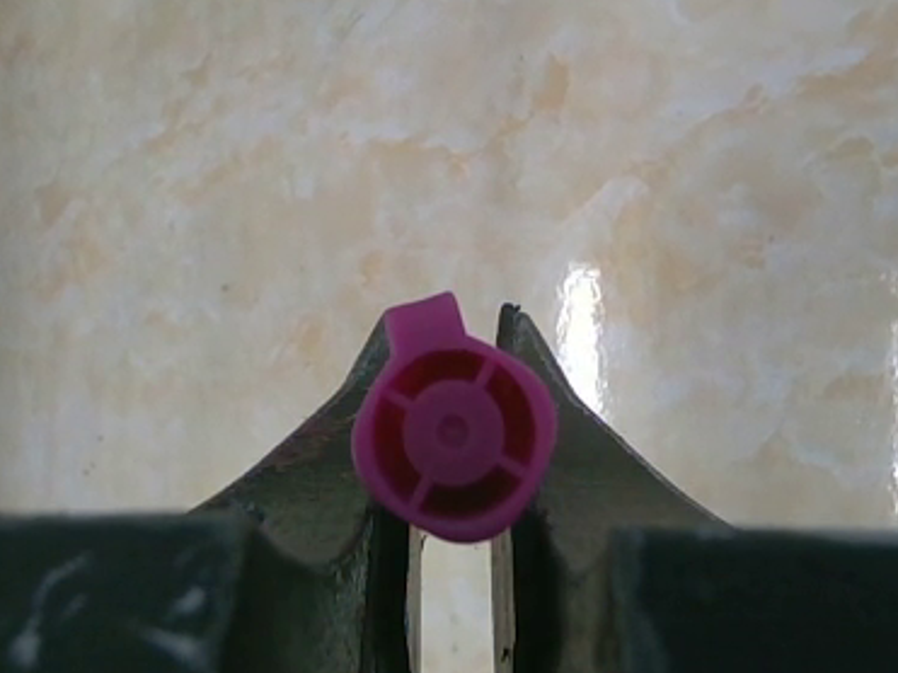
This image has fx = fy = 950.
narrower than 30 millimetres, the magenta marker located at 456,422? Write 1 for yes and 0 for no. 1
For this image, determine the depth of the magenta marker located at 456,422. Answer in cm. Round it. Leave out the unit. 8
